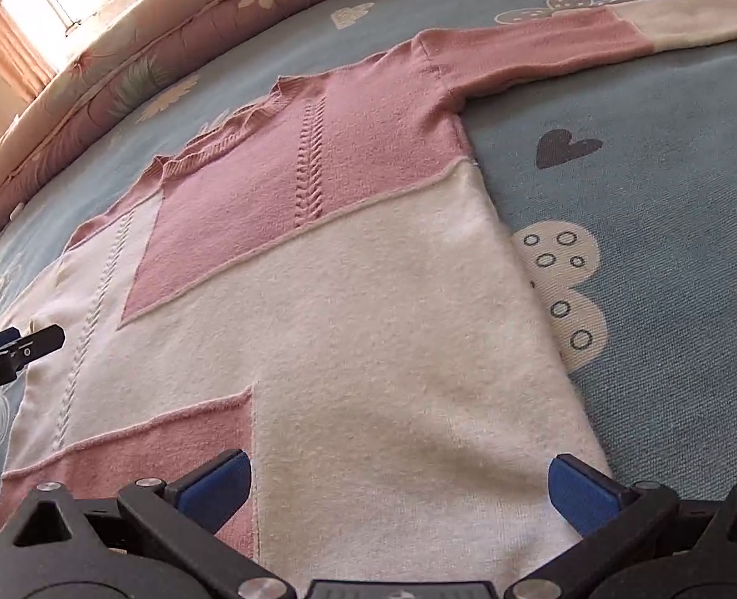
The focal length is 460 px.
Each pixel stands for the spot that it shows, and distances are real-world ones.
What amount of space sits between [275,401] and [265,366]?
0.078 feet

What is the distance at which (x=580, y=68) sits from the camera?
0.285m

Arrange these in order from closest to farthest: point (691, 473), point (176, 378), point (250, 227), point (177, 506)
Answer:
point (177, 506) → point (691, 473) → point (176, 378) → point (250, 227)

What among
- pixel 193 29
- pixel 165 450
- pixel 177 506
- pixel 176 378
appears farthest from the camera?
pixel 193 29

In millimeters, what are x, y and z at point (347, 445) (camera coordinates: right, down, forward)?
(-9, 61, 188)

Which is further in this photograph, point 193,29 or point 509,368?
point 193,29

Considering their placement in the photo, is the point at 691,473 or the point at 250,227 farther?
the point at 250,227

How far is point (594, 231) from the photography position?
0.203m

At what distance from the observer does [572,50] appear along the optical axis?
0.304 meters

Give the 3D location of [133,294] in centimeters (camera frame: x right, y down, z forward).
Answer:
(-19.3, -0.8, 34.8)

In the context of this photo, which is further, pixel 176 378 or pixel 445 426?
pixel 176 378

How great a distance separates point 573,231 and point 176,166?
413 millimetres

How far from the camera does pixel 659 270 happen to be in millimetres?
177

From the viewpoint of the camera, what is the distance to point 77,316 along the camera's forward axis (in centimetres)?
38.2

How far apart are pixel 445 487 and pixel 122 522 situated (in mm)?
119

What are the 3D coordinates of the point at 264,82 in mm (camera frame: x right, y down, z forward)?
(-136, -281, 545)

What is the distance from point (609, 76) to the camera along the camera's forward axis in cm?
27.2

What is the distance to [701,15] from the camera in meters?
0.277

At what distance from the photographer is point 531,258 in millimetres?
211

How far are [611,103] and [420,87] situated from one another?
0.148 meters

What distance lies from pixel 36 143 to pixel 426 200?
1.167 metres

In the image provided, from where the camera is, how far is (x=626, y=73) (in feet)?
0.879

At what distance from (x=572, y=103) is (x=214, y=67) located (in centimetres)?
74.1
